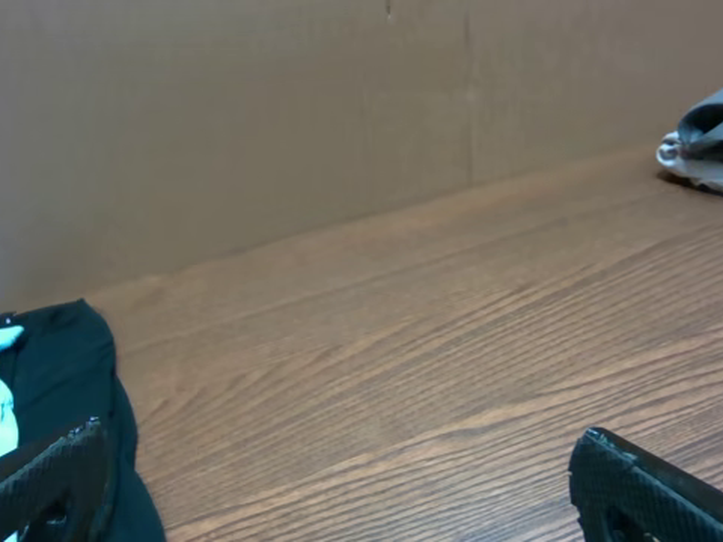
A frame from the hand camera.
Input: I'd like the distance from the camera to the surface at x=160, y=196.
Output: 552 mm
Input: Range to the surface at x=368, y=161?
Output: 620 mm
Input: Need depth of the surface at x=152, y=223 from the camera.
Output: 563 mm
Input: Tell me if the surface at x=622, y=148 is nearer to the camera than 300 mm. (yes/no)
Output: no
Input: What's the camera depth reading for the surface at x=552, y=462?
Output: 288 mm
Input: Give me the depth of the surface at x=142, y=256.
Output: 577 mm
